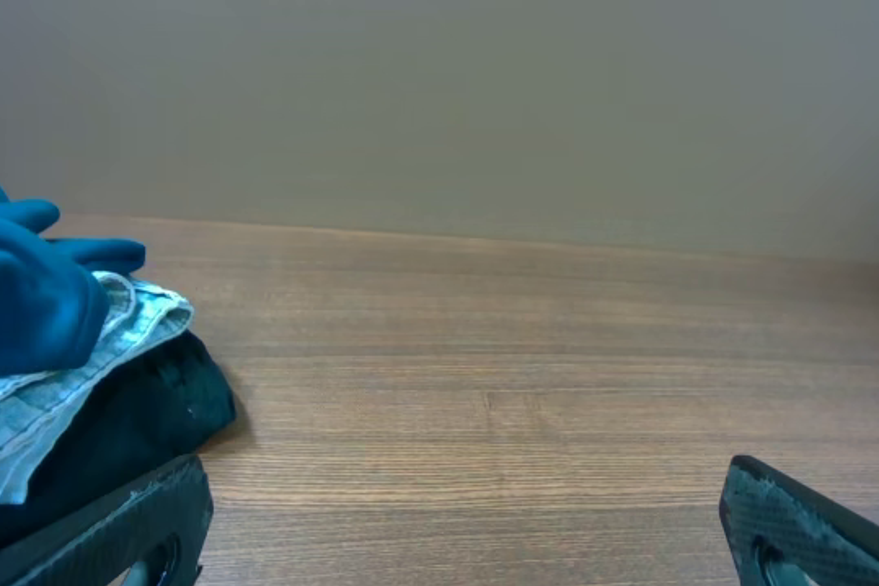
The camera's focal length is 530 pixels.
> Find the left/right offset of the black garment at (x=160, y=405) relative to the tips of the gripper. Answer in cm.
17 left
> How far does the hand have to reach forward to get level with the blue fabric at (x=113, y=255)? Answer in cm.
23
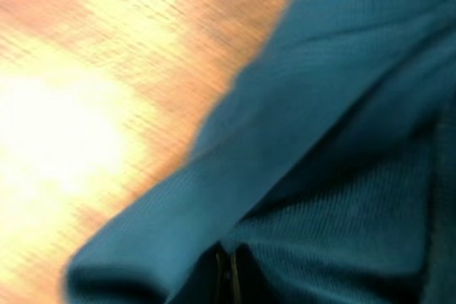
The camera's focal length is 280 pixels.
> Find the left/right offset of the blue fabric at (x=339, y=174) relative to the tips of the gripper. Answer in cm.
4 right
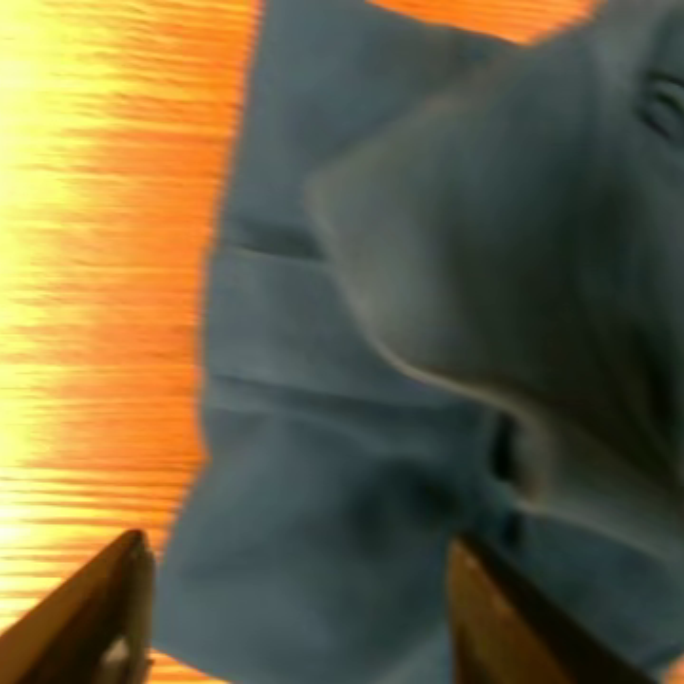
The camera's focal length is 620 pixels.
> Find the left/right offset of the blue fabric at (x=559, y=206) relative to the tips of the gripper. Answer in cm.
9 right
